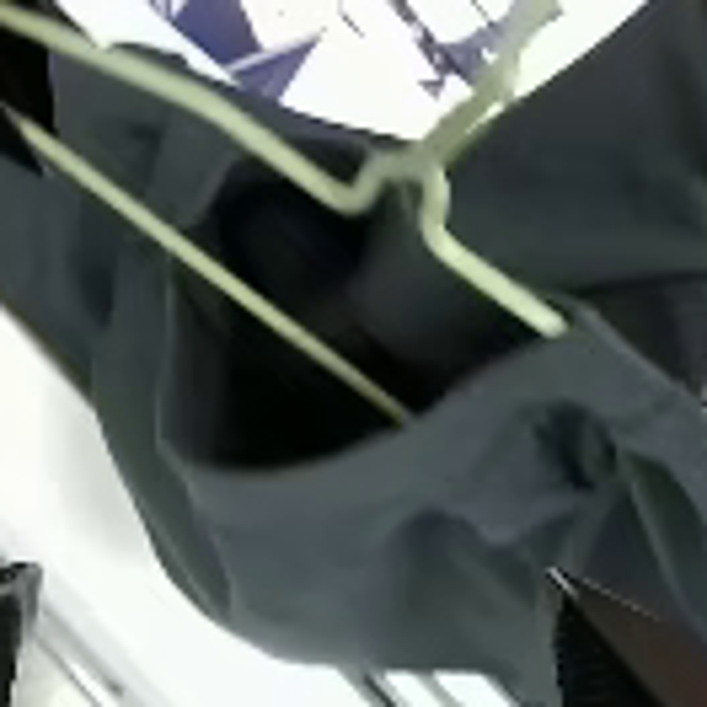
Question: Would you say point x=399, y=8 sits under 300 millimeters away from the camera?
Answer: No.

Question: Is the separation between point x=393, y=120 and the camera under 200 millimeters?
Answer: No.

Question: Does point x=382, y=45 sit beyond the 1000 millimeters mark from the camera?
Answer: No.

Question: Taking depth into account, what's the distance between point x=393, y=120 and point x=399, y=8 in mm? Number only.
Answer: 43

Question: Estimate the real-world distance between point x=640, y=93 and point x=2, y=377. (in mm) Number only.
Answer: 286

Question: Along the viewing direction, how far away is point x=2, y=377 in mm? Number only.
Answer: 530

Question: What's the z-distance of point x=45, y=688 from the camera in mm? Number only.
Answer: 522

